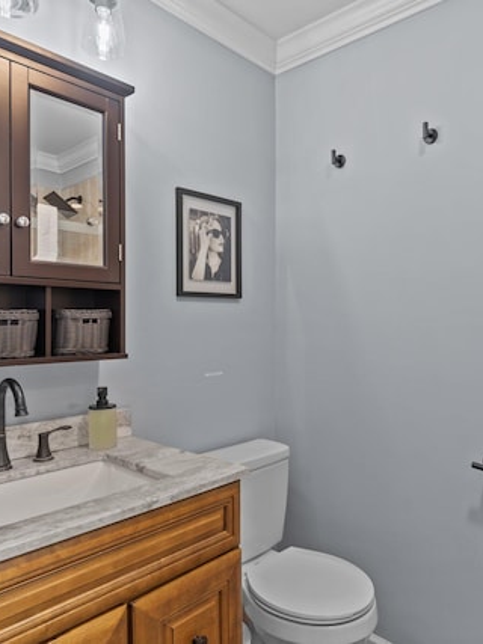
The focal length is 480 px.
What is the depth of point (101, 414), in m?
1.464
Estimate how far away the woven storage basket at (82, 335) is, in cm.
138.3
